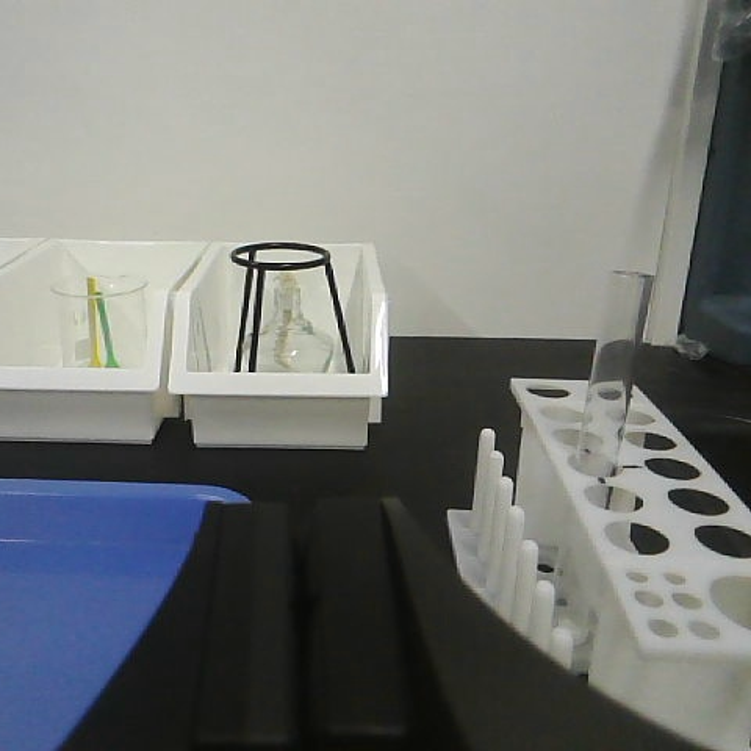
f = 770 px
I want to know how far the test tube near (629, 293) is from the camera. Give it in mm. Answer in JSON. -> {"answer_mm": 327}
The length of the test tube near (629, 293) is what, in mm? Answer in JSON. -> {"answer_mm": 91}
